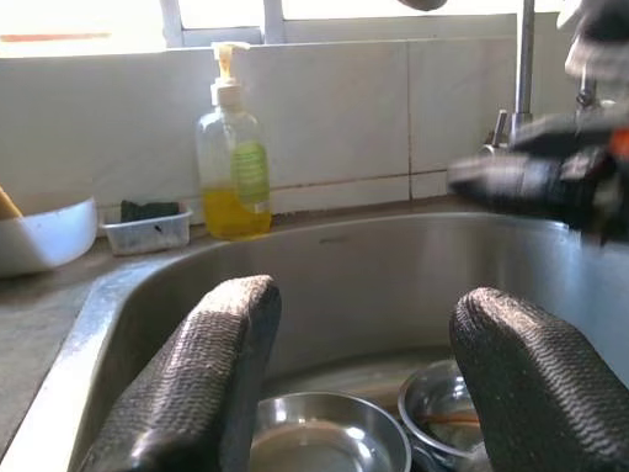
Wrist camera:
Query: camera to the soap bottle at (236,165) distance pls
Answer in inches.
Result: 19.4
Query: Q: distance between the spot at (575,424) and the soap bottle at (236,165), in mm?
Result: 457
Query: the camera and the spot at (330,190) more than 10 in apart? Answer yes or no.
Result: yes
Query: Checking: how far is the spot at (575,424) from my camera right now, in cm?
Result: 5.9
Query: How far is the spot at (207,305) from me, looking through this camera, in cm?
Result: 7.9
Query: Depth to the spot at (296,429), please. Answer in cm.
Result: 49.7
